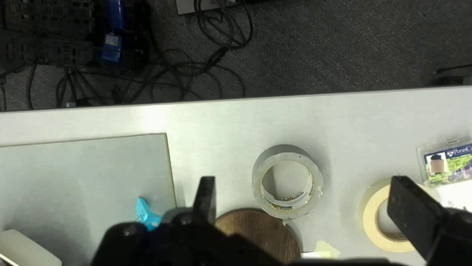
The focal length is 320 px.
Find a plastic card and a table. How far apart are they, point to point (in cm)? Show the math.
Plastic card: at (459, 159), depth ≈ 48.6 cm
Table: at (215, 158), depth ≈ 52.2 cm
Gap across the image ≈ 37.0 cm
Depth gap = 52.2 − 48.6 = 3.6 cm
Straight-line distance = √(gap across the image² + depth gap²) = √(37.0² + 3.6²) = 37.2 cm
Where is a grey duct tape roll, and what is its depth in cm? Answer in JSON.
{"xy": [316, 185], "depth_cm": 46.9}
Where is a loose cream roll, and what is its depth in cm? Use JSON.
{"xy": [370, 220], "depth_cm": 50.2}
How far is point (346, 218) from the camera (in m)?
0.528
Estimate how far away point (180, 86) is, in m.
1.290
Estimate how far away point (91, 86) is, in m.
1.303
